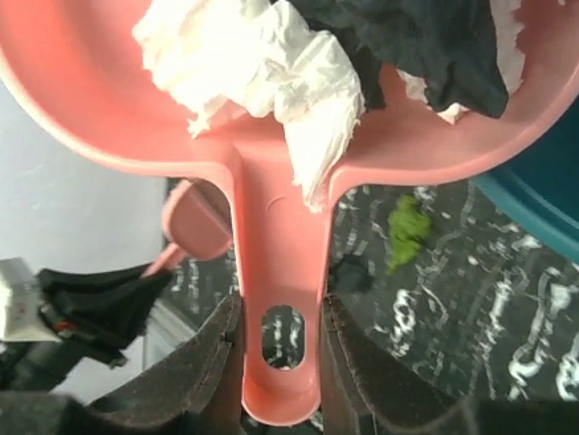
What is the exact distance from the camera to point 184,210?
1.603 ft

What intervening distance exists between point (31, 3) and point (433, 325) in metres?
0.455

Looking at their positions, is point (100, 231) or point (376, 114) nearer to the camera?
point (376, 114)

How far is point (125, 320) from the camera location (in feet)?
1.617

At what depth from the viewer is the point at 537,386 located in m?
0.427

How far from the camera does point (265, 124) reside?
0.138m

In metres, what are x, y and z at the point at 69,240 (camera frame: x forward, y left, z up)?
(0.884, 0.376, -0.040)

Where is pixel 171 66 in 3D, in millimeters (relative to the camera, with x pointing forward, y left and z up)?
(127, 29, 36)

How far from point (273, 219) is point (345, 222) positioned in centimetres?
45.5

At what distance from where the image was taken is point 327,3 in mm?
120

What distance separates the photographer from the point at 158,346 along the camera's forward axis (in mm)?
1002

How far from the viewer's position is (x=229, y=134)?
136 millimetres

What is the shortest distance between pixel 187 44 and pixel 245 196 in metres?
0.039

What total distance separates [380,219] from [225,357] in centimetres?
46.4

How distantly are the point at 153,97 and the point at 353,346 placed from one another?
3.44 inches

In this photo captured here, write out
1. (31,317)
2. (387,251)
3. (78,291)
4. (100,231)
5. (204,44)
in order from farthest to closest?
(100,231) > (387,251) > (78,291) > (31,317) > (204,44)

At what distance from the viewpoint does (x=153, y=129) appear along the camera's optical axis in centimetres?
14.1

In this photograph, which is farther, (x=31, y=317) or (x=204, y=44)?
(x=31, y=317)

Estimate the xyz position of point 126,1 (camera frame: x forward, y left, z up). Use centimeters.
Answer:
(13.6, 4.2, 5.6)

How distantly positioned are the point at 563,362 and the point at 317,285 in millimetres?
355

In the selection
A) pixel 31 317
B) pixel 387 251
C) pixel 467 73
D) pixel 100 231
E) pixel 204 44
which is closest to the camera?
pixel 467 73

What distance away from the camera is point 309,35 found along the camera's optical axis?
0.388 ft

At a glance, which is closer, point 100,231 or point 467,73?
point 467,73
